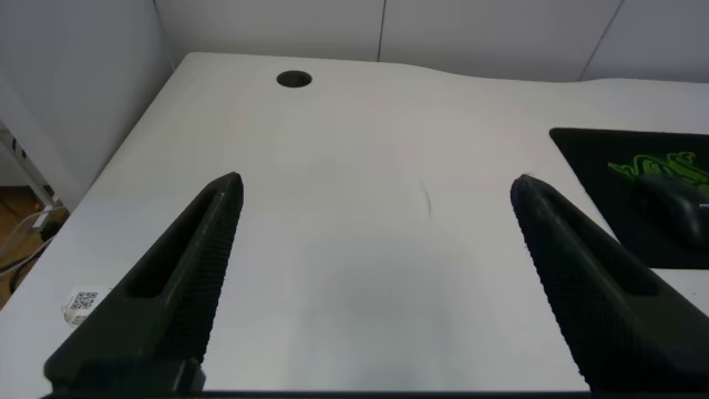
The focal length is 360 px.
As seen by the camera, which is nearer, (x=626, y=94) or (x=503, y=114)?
(x=503, y=114)

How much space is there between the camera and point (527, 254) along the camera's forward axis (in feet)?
1.221

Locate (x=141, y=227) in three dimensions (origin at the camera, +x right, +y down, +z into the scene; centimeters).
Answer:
(-21.2, 3.0, 36.6)

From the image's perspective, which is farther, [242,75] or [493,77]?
[493,77]

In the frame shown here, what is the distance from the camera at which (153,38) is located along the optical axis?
0.588 metres

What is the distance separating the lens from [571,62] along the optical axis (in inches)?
26.87

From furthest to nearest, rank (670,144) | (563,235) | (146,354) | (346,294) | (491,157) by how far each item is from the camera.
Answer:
(670,144) → (491,157) → (346,294) → (563,235) → (146,354)

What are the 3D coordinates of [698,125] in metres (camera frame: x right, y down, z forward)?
(0.573, -0.118, 0.579)

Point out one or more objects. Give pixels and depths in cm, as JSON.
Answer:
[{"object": "QR sticker", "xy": [79, 302], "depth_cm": 30.0}]

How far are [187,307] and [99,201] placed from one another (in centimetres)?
39.0

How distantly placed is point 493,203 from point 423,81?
293mm

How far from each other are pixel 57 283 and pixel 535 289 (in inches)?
17.40

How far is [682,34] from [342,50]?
631 millimetres

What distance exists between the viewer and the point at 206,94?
54.9 cm

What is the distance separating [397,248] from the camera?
367mm

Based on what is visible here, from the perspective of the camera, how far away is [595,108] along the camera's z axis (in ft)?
1.954

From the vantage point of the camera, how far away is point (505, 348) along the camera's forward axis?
300mm

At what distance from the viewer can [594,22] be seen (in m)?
0.634
